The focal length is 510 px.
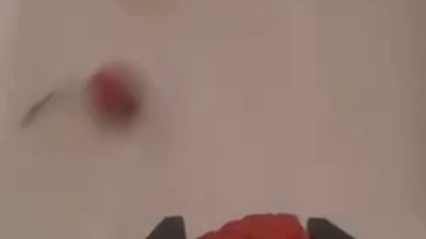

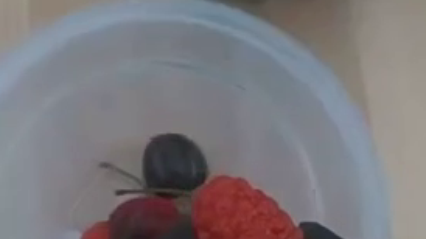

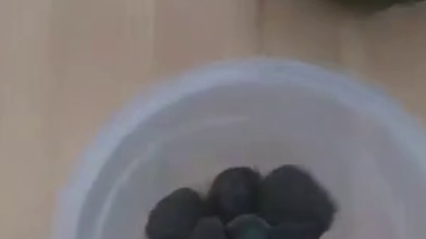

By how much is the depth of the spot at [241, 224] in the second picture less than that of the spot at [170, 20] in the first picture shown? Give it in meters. 0.149 m
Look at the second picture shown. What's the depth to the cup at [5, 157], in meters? 0.127 m
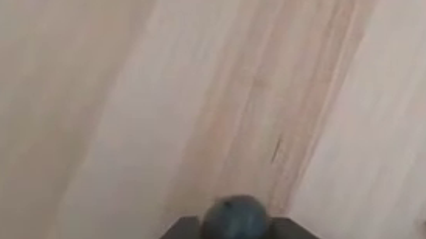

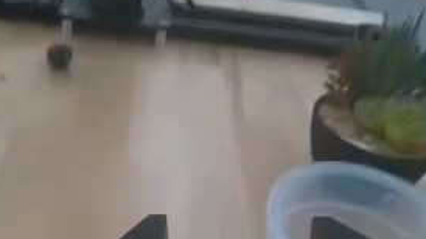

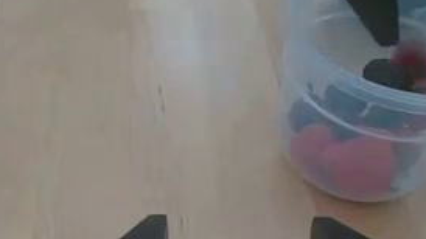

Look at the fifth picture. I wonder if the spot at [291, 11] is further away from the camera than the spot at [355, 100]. yes
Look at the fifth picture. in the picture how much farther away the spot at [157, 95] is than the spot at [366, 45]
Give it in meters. 0.071 m
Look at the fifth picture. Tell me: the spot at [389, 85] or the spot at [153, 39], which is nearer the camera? the spot at [389, 85]
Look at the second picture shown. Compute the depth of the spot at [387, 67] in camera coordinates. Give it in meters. 0.231 m
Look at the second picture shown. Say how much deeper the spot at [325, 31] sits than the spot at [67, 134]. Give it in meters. 0.080 m
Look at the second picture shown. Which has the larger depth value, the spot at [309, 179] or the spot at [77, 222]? the spot at [77, 222]
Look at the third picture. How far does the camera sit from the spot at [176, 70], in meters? 0.222 m
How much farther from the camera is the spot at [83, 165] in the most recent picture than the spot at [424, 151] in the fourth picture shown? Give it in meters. 0.156 m
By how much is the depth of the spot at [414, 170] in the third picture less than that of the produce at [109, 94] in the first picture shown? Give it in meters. 0.063 m
